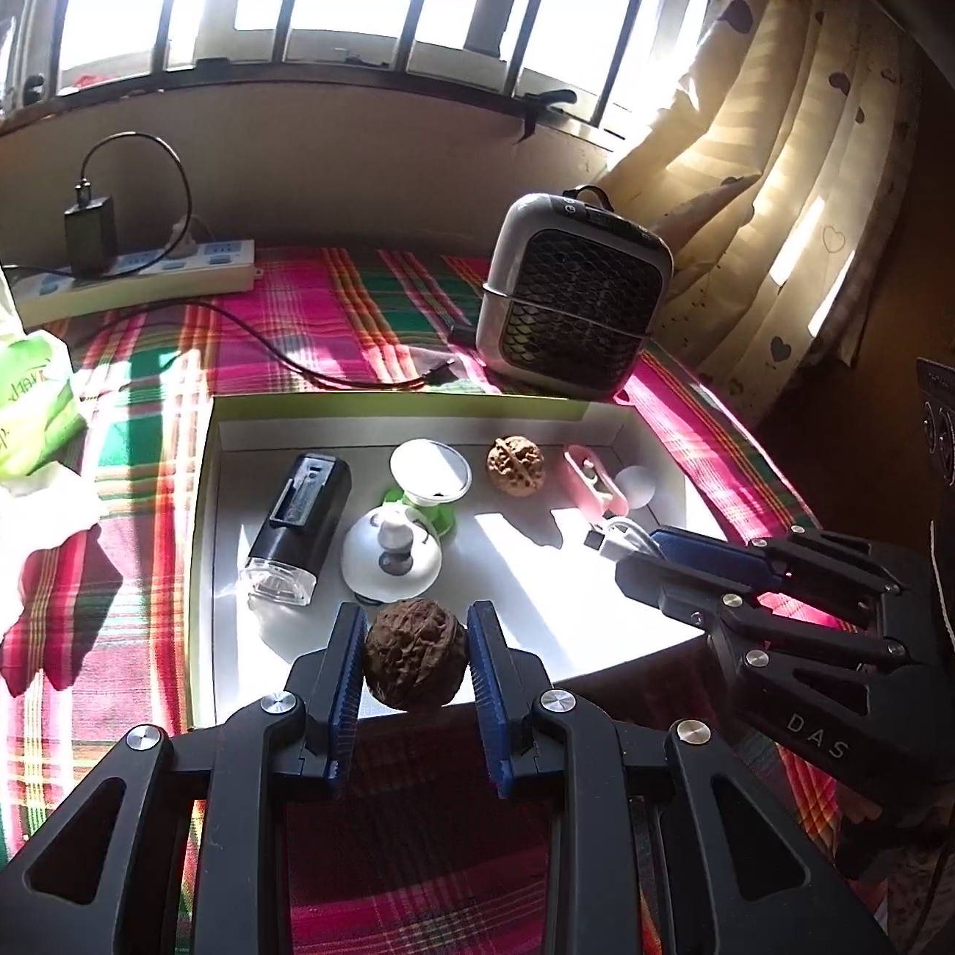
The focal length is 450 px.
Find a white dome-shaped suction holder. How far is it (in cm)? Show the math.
Pixel: (392, 558)
Opposite edges: (343, 578), (434, 533)
Apparent span = √((434 − 343)² + (578 − 533)²) = 102 px
Actual span ≈ 3.9 cm
Distance from the camera = focal length × actual span / apparent span = 450 × 3.9 / 102 = 17.2 cm
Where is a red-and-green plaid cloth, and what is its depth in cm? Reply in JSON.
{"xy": [94, 658], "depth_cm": 13.4}
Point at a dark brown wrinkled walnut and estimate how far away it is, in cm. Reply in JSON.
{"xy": [416, 644], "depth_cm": 10.6}
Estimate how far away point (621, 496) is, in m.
0.22
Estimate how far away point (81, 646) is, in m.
0.14
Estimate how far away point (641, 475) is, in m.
0.23
